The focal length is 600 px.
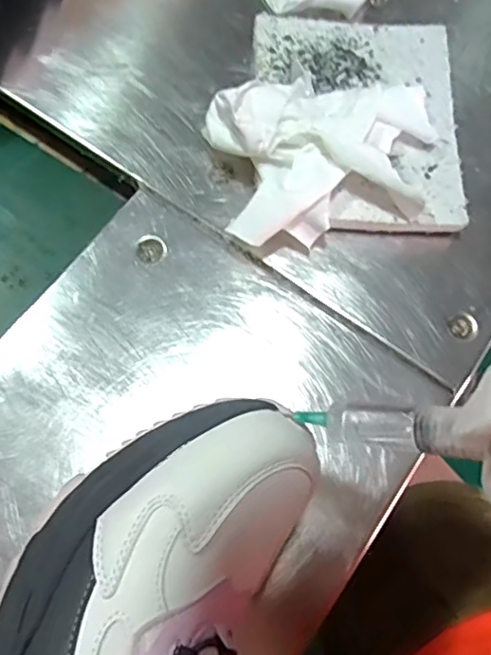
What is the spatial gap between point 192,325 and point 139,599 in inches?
7.12

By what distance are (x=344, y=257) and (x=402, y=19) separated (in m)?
0.199

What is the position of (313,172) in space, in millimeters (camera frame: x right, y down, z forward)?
(41, -94, 365)

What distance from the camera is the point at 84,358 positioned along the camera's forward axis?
13.76 inches

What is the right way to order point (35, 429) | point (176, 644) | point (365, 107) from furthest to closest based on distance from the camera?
1. point (365, 107)
2. point (35, 429)
3. point (176, 644)

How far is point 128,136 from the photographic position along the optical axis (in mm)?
410

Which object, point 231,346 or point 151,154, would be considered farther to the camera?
point 151,154

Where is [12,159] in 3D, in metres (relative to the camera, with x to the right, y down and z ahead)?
(-0.171, -0.123, 0.437)

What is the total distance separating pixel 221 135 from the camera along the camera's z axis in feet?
1.212

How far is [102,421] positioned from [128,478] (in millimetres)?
113

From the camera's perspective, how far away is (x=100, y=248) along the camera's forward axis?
1.226 feet

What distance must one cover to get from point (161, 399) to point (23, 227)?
17.1 centimetres

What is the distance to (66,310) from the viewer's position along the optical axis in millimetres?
360

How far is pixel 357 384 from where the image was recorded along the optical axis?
35.4 cm

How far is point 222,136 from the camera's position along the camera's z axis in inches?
14.53

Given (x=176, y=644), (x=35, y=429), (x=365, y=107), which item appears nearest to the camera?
(x=176, y=644)

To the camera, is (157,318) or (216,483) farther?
(157,318)

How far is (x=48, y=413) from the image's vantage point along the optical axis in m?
0.339

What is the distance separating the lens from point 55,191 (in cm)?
42.9

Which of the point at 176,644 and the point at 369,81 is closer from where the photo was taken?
the point at 176,644

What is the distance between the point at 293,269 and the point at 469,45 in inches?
8.88

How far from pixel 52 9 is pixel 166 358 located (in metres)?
0.341

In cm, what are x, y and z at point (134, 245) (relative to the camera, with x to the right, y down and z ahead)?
(-7.0, -5.1, 37.6)
